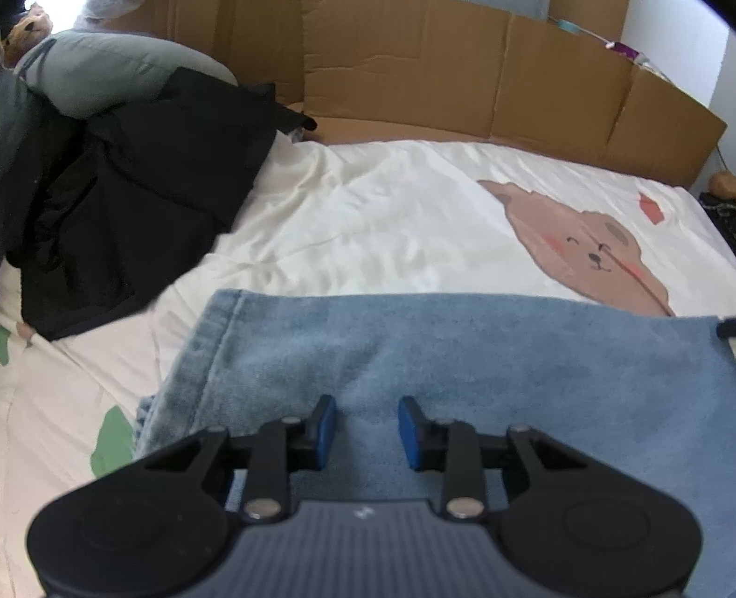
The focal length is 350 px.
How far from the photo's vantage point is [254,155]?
0.272m

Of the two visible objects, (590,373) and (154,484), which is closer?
(154,484)

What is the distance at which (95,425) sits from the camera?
0.150 metres

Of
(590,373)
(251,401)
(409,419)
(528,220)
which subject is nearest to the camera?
(409,419)

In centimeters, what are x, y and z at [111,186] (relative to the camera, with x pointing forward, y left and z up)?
(21.1, 20.4, 9.3)

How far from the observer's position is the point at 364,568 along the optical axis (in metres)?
0.041

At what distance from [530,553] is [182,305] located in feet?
0.743

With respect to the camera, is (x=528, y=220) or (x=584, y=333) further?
(x=528, y=220)

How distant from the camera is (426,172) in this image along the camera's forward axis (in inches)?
13.40

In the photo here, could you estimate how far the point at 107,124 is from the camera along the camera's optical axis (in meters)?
0.221

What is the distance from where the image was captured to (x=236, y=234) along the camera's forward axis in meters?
0.251

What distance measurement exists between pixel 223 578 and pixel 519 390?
0.167 metres

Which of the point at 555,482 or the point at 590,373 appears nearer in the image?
the point at 555,482

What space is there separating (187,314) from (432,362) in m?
0.155

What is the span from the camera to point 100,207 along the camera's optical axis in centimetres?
20.8

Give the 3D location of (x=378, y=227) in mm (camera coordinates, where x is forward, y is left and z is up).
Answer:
(280, -9, 58)

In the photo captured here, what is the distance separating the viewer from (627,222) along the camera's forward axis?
34.4cm

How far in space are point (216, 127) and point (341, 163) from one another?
13.2 centimetres

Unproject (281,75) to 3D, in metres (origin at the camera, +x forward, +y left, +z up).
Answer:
(0.448, 0.133, 0.350)

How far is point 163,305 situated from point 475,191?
0.292 metres

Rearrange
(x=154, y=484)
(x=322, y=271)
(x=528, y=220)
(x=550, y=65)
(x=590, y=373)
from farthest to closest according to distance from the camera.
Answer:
1. (x=550, y=65)
2. (x=528, y=220)
3. (x=322, y=271)
4. (x=590, y=373)
5. (x=154, y=484)

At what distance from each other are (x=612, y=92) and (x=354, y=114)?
1.382ft

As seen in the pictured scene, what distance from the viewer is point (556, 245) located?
0.286 meters
